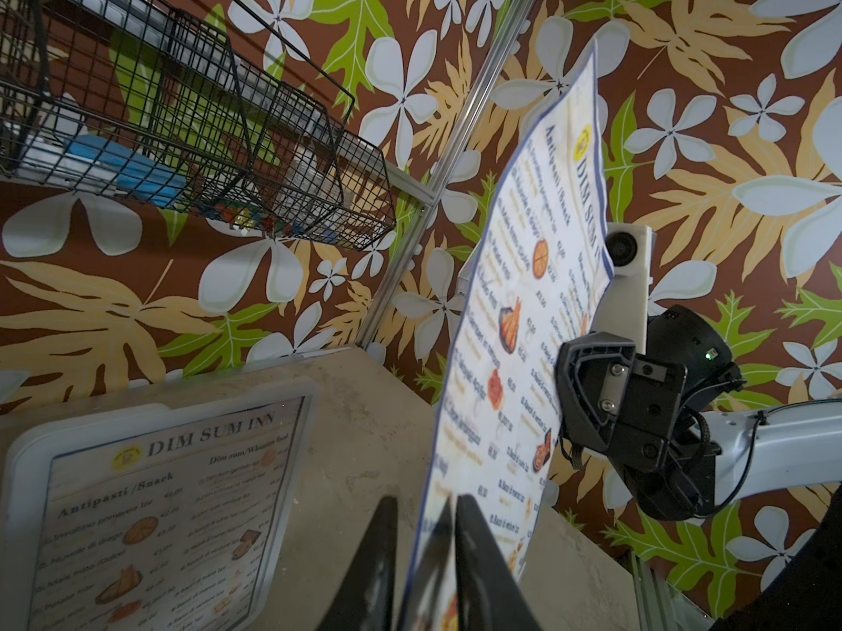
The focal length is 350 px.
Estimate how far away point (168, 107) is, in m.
0.349
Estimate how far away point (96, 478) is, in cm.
17.1
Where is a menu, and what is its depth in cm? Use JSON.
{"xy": [161, 509], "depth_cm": 20.5}
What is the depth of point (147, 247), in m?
0.411
